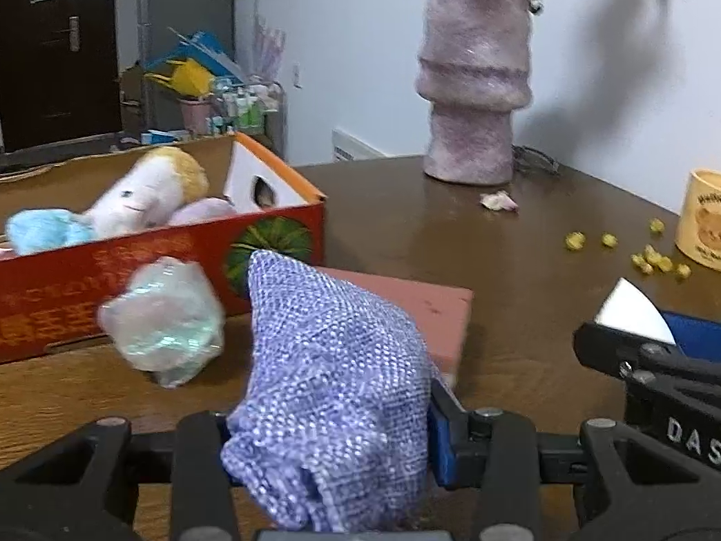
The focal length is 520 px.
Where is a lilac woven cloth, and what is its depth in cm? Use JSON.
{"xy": [327, 430], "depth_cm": 9.3}
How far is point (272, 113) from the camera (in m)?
2.002
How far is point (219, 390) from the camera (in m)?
0.268
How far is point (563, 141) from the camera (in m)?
0.723
